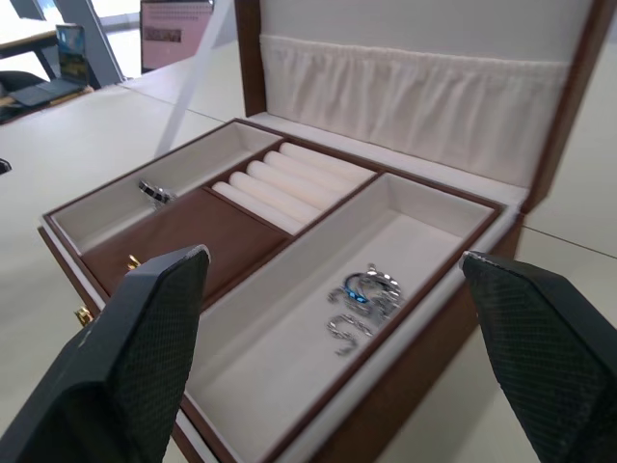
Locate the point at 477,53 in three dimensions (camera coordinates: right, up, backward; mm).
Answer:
(87, 91, -188)

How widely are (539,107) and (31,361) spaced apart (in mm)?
305

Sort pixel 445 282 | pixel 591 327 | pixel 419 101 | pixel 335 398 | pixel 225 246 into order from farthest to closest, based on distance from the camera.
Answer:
1. pixel 419 101
2. pixel 225 246
3. pixel 445 282
4. pixel 335 398
5. pixel 591 327

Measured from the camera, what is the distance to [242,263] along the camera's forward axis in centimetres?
16.8

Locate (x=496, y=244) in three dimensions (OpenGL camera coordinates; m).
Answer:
(0.082, -0.005, -0.163)

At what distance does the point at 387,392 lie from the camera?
0.129 meters

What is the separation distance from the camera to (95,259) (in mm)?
190

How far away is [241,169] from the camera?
24.3 cm

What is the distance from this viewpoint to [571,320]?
6.4 cm

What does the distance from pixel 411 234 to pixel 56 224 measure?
21.5 cm

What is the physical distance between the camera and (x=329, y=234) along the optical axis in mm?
189

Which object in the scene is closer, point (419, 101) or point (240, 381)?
point (240, 381)

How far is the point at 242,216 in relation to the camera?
7.77 inches

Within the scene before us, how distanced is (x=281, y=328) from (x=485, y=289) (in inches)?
4.11

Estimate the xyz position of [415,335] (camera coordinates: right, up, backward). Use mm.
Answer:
(38, -36, -133)

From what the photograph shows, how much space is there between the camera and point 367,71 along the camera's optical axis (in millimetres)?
237

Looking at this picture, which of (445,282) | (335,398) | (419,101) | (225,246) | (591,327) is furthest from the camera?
(419,101)

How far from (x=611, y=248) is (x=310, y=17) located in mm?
240

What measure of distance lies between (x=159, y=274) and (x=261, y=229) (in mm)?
113

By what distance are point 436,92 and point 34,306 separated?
29.2 cm

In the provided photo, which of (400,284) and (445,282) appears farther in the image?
(400,284)

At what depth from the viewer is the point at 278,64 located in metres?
0.291

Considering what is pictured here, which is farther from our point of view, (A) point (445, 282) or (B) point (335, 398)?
(A) point (445, 282)
